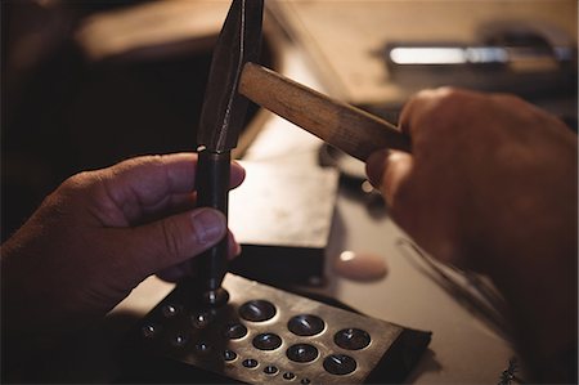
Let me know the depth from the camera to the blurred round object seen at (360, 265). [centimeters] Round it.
79 centimeters
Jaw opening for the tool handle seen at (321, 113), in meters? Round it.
0.02 meters
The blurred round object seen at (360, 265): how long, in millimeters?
34 millimeters
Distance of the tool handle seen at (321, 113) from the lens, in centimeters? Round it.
61 centimeters
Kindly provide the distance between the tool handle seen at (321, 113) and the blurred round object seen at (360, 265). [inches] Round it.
8 inches
